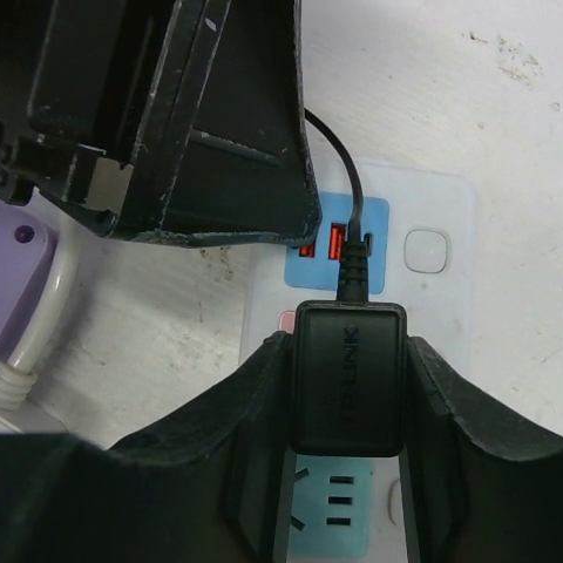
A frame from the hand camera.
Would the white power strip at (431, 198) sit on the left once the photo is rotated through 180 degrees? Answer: Yes.
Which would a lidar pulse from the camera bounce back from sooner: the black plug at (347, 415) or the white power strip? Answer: The black plug.
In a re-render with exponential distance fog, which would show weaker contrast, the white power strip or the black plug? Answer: The white power strip.
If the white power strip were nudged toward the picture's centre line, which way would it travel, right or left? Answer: Left.
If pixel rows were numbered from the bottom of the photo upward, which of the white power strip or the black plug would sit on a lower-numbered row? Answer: The black plug.
